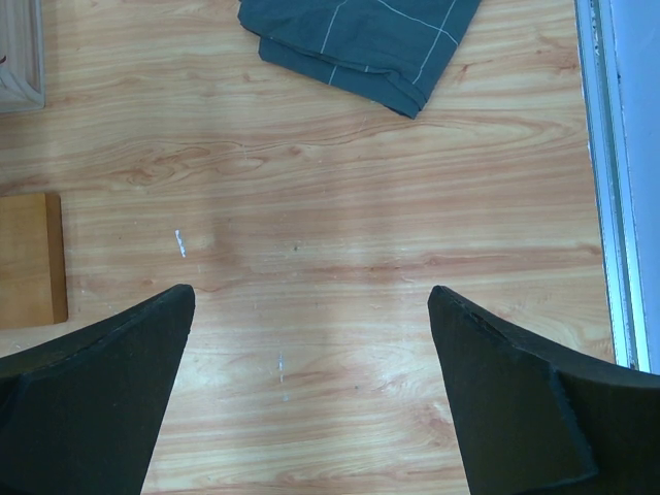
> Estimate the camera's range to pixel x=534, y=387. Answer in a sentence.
The depth is 0.077 meters.
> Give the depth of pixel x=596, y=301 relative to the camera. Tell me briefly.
Looks like 0.348 meters.
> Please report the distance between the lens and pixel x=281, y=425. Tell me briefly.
Approximately 0.360 meters.
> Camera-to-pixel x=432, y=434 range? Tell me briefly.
Somewhere near 0.352 meters.
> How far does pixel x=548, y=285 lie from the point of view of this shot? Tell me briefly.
0.351 meters from the camera.
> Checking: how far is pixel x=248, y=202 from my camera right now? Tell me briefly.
0.369 meters.
